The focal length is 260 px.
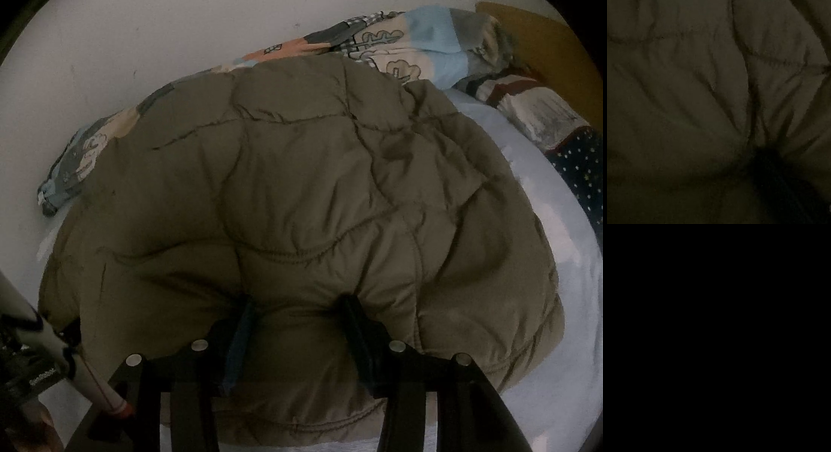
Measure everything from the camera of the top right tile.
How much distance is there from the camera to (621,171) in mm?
97

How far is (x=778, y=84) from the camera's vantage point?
0.395ft

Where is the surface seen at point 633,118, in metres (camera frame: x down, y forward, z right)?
(0.003, 0.103, -0.035)

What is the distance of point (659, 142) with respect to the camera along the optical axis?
0.335 ft

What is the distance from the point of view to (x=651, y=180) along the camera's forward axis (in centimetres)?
9.9

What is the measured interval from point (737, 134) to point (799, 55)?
1.94 inches

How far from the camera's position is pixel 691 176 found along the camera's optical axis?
0.103 m

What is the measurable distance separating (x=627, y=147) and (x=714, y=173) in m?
0.037

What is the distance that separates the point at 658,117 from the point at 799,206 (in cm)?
6.5

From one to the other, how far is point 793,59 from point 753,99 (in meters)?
0.028

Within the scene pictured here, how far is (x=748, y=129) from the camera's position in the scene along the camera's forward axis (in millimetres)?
117

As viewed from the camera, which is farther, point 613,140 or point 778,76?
point 778,76

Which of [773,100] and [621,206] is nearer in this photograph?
[621,206]

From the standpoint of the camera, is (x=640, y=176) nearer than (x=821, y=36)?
Yes

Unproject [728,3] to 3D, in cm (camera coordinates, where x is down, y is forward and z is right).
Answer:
(-5.7, 13.1, 0.7)

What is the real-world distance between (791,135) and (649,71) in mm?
70

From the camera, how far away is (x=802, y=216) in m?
0.076

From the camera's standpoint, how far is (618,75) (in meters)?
0.109

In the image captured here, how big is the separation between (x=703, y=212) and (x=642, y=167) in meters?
0.031

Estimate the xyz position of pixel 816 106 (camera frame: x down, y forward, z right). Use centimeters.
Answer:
(-0.1, 11.5, 4.6)

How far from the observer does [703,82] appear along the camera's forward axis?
114 mm
